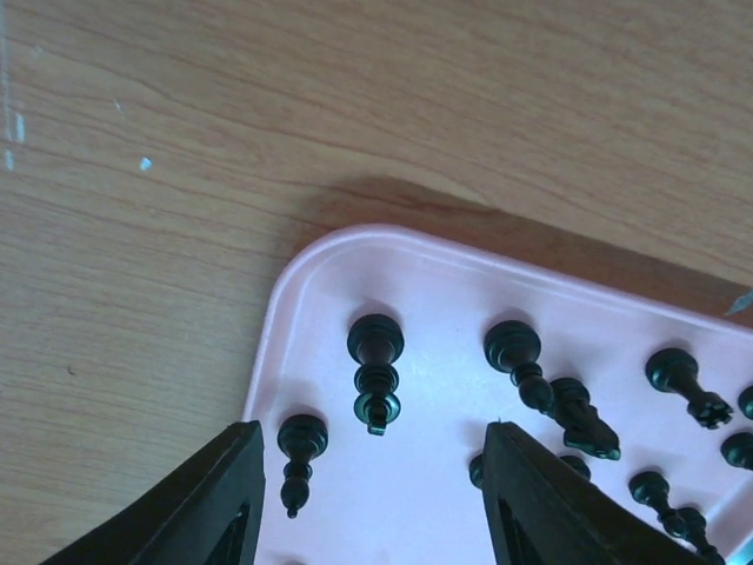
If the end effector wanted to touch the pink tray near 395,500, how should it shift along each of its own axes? 0.9 centimeters right, 9.8 centimeters down, 7.0 centimeters forward
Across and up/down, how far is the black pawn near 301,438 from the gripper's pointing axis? 2.7 centimeters left, 5.3 centimeters down
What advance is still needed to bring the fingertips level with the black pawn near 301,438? about 6.0 centimeters
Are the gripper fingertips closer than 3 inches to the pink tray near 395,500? no
